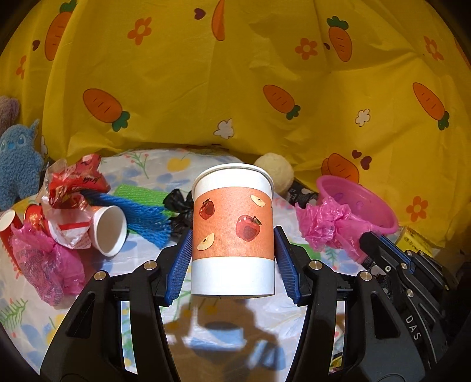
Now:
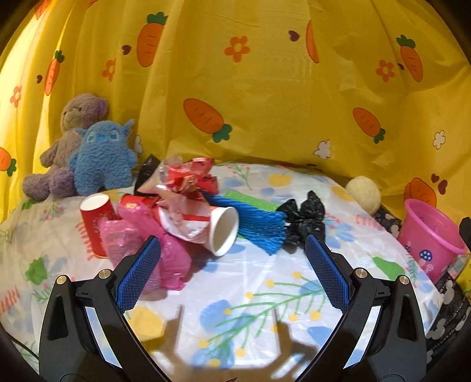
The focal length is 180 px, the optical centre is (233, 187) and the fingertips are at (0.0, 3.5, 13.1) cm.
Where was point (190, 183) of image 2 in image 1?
[59, 194]
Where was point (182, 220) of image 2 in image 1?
[61, 230]
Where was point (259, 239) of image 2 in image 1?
[149, 233]
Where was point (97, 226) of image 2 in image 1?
[11, 245]
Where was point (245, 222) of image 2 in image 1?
[133, 218]
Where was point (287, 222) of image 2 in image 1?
[177, 213]
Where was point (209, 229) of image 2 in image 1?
[92, 233]
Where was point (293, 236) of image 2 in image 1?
[181, 228]
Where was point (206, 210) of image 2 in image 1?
[85, 215]
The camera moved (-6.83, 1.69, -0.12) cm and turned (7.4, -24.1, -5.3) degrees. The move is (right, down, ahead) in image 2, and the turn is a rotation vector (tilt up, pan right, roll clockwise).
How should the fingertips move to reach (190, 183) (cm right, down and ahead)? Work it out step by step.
In image 1: (59, 194)
Lens distortion: too large to triangulate
Estimated depth ≈ 17.4 cm
Right of the camera = (x − centre x) × depth ÷ focal length = (190 − 233) × 17.4 ÷ 180 = -4.2 cm
Down from the camera = (y − centre y) × depth ÷ focal length = (183 − 187) × 17.4 ÷ 180 = -0.4 cm
From the fingertips = (right, down, depth) − fingertips = (-4.2, -0.4, 17.4) − (0.0, 3.5, 13.1) = (-4.2, -3.9, 4.3) cm
Between the fingers? no
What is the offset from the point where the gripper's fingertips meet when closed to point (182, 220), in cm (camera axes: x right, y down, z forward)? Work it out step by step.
In image 1: (61, 230)
Lens distortion: too large to triangulate
Estimated depth ≈ 17.5 cm
Right of the camera ≈ -5.2 cm
Down from the camera ≈ 3.4 cm
From the fingertips = (right, down, depth) − fingertips = (-5.2, 3.4, 17.5) − (0.0, 3.5, 13.1) = (-5.2, -0.1, 4.4) cm
Between the fingers? no
